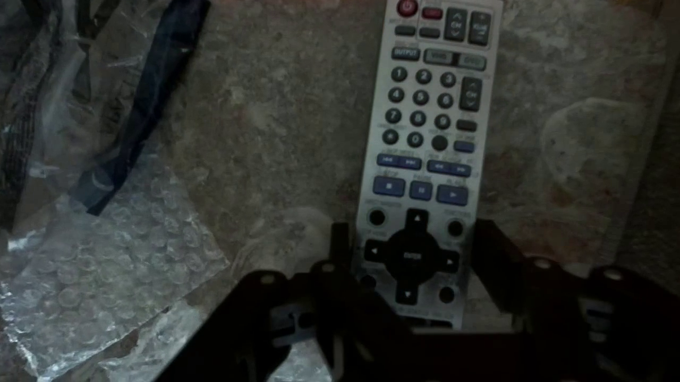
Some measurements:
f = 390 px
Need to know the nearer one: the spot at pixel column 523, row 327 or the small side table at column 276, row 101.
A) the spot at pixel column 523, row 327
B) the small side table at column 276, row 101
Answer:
A
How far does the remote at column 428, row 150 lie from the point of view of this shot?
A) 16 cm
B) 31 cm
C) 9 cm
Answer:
A
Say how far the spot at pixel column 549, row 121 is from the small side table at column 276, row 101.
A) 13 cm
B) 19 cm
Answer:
A
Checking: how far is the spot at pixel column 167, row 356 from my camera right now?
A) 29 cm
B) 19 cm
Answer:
B
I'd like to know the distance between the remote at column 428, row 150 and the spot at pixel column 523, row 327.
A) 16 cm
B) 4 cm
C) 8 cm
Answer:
C
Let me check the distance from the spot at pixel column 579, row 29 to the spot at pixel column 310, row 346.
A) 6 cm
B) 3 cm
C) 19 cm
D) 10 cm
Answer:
C
